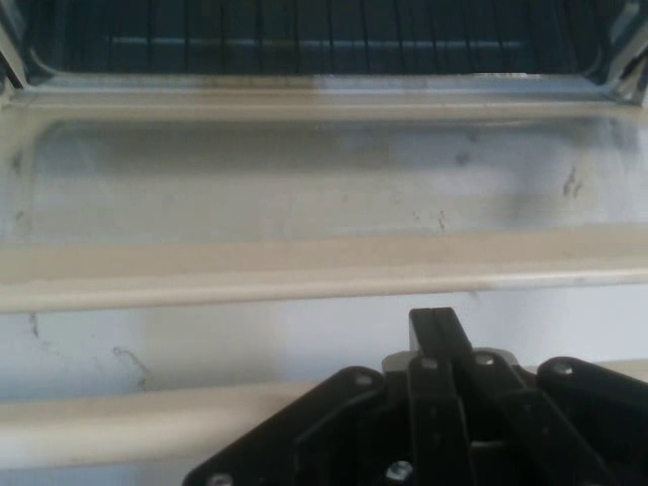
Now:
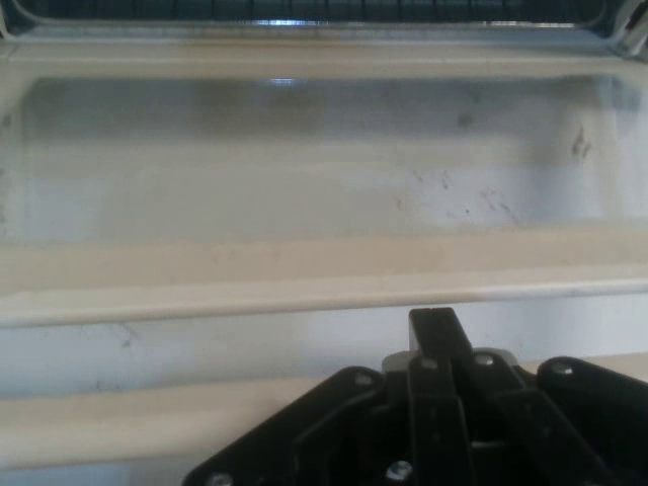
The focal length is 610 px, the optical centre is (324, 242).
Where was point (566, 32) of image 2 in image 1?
[563, 81]
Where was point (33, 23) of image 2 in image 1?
[51, 75]
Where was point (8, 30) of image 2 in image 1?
[28, 81]
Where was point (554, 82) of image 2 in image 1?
[550, 121]
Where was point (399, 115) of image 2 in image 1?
[399, 155]
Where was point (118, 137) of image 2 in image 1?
[131, 177]
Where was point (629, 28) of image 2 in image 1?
[622, 78]
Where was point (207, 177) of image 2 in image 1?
[215, 217]
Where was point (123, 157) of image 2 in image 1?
[135, 197]
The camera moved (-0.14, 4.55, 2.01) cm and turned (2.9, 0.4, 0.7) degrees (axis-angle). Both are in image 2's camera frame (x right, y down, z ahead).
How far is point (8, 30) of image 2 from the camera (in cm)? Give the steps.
Match in image 1: (28, 81)
Lens distortion: small
Without the rotation = (28, 81) rotated by (-2.9, -0.4, -0.7) degrees = (25, 117)
Disparity in y = 117 − 30 = 87 px
Pixels from centre = 117 − 242 = -125 px
Depth = (focal length × move down − pixels from centre × move ahead) / disparity = (610 × 4.55 − (-125) × 2.01) / 87 = (2775.5 − (-251.25)) / 87 = 3026.75 / 87 = 34.8 cm
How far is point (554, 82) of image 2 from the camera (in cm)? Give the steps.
Match in image 1: (550, 121)
Lens distortion: small
Without the rotation = (550, 121) rotated by (-2.9, -0.4, -0.7) degrees = (542, 150)
Disparity in y = 150 − 82 = 68 px
Pixels from centre = 150 − 242 = -92 px
Depth = (focal length × move down − pixels from centre × move ahead) / disparity = (610 × 4.55 − (-92) × 2.01) / 68 = (2775.5 − (-184.92)) / 68 = 2960.42 / 68 = 43.5 cm
